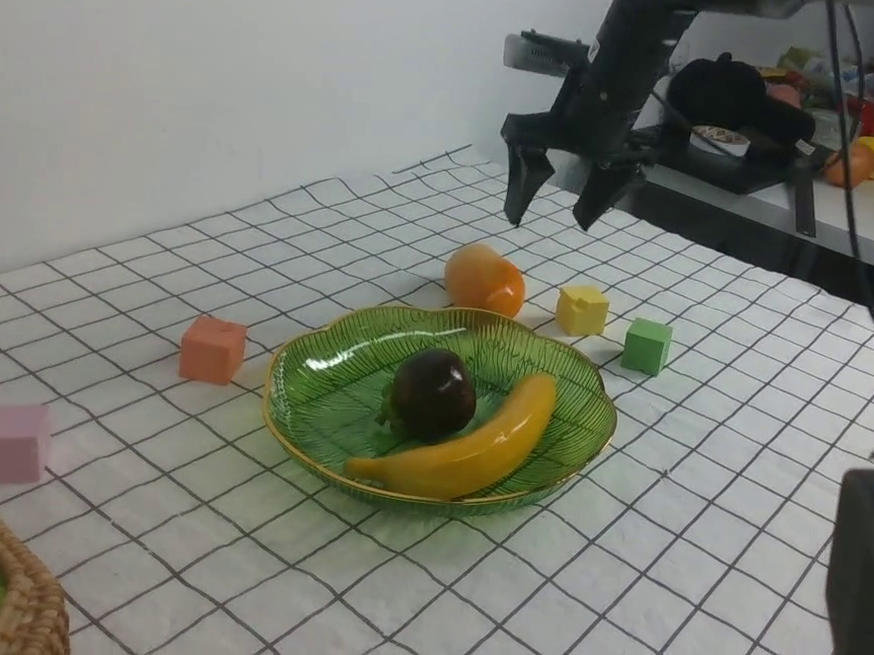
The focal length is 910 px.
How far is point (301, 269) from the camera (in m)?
0.93
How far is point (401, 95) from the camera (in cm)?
113.8
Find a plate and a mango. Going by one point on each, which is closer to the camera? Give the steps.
Plate: pixel (325, 381), depth ≈ 70.8 cm
Mango: pixel (485, 282), depth ≈ 81.8 cm
Depths: 70.8 < 81.8
Closer to the camera: plate
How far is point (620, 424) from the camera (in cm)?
76.1
